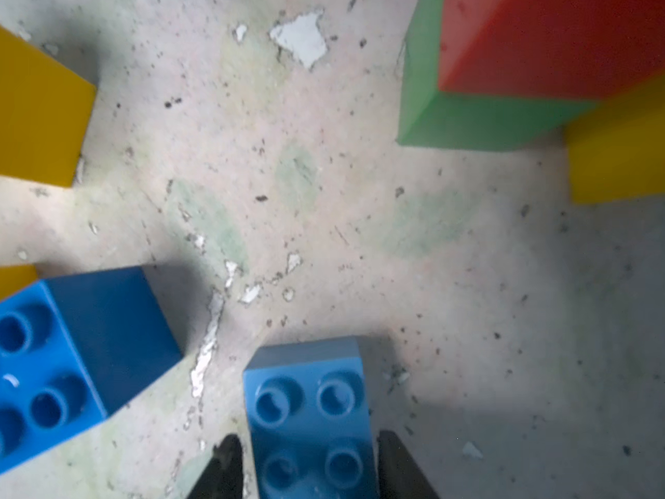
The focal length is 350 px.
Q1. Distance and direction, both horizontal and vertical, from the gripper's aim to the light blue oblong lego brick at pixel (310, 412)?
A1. Right by 0.2 cm; up by 1.6 cm

